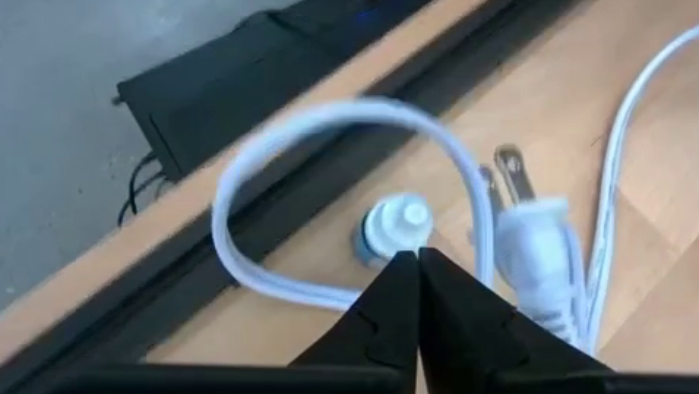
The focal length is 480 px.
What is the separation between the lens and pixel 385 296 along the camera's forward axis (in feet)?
0.258

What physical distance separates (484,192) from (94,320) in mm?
122

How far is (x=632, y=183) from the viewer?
0.183 metres

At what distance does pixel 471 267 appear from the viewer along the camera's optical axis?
16.6 cm

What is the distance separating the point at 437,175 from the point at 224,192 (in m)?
0.076

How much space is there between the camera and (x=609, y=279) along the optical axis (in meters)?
0.170

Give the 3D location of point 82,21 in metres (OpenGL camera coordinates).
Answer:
(-0.583, 0.384, -1.037)

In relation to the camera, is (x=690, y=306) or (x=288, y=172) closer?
(x=288, y=172)

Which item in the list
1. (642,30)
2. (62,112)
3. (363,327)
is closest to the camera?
(363,327)

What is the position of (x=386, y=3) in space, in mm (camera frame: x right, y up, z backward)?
(47, 240, -584)

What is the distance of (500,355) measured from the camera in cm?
6.1

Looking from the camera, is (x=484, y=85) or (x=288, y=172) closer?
(x=288, y=172)

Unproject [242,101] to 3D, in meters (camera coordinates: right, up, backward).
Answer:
(-0.120, 0.106, -0.531)

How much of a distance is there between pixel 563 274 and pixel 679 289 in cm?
8.1

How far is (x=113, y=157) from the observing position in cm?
96.1

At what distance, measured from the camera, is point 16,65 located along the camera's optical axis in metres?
0.994

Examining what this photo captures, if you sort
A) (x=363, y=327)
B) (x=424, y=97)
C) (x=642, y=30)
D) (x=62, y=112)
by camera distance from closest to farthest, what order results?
(x=363, y=327), (x=424, y=97), (x=642, y=30), (x=62, y=112)

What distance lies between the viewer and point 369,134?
0.162m

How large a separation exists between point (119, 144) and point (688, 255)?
3.282 ft

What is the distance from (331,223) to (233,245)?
1.38 inches

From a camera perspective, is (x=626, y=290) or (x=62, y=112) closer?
(x=626, y=290)

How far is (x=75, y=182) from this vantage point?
940mm

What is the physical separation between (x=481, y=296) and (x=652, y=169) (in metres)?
0.148
